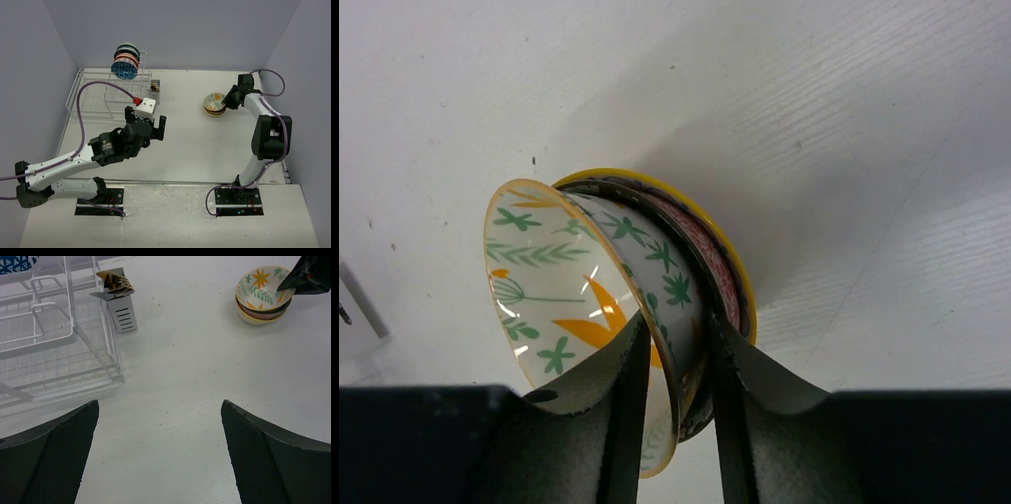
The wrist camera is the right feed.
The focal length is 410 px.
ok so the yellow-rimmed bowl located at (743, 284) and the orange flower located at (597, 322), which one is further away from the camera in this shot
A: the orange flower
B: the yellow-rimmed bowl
A
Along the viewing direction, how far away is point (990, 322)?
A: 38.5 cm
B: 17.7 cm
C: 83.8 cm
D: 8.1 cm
B
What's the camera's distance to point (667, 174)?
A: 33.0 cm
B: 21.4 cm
B
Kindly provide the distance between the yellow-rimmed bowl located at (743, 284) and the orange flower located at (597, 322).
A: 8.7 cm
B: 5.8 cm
A
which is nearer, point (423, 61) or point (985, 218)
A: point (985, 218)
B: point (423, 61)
A
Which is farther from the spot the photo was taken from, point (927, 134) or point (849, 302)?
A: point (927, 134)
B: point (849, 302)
B
